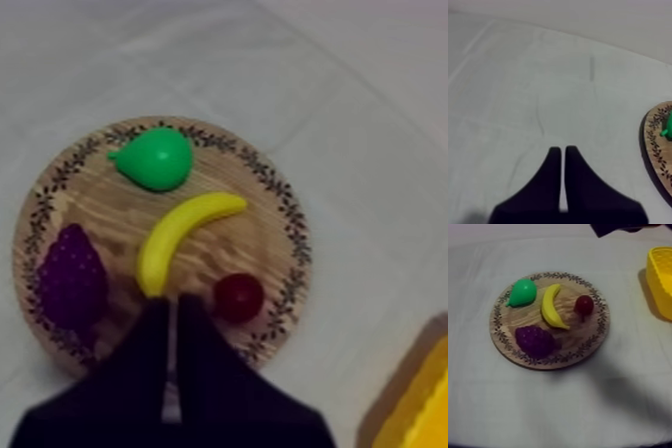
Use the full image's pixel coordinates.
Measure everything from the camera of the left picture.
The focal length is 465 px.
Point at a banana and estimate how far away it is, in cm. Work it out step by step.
Pixel: (164, 243)
Edges: (137, 281), (223, 192)
Size in pixels = sqrt((223 - 137)^2 + (281 - 192)^2) = 124 px
True size: about 12.3 cm
Distance = focal length * true size / size in pixels = 465 * 12.3 / 124 = 46.1 cm
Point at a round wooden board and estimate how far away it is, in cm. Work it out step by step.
Pixel: (101, 217)
Edges: (14, 252), (308, 236)
Size in pixels = sqrt((308 - 14)^2 + (252 - 236)^2) = 294 px
True size: about 30.7 cm
Distance = focal length * true size / size in pixels = 465 * 30.7 / 294 = 48.6 cm
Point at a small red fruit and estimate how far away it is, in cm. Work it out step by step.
Pixel: (237, 297)
Edges: (237, 324), (239, 273)
Size in pixels = sqrt((239 - 237)^2 + (324 - 273)^2) = 51 px
True size: about 4.9 cm
Distance = focal length * true size / size in pixels = 465 * 4.9 / 51 = 44.7 cm
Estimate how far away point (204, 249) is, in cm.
47.6
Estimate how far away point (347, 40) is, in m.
0.567
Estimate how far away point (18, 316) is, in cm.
43.6
